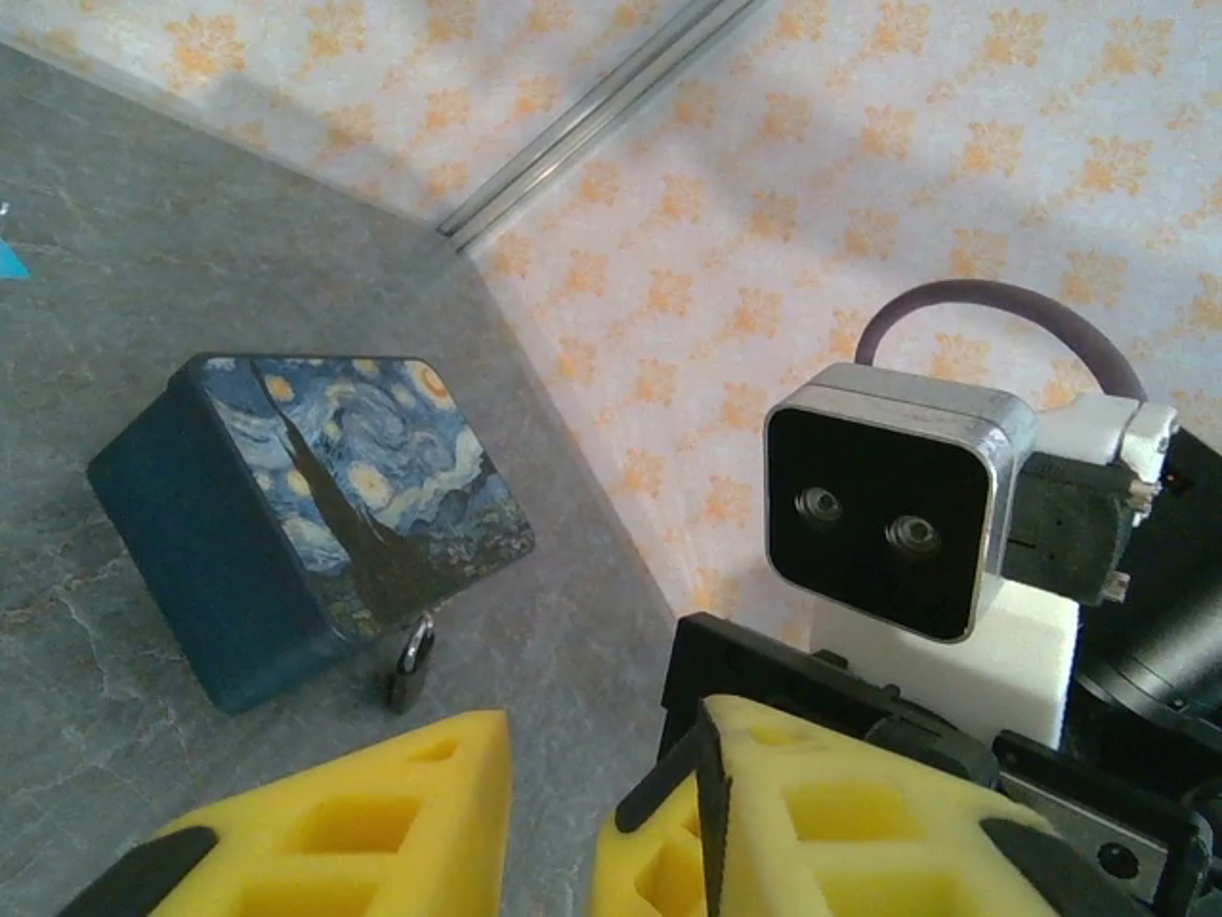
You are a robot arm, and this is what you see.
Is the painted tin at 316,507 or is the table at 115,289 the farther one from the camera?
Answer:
the table
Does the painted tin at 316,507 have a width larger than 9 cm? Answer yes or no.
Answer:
yes
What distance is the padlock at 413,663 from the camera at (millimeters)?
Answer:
354 mm
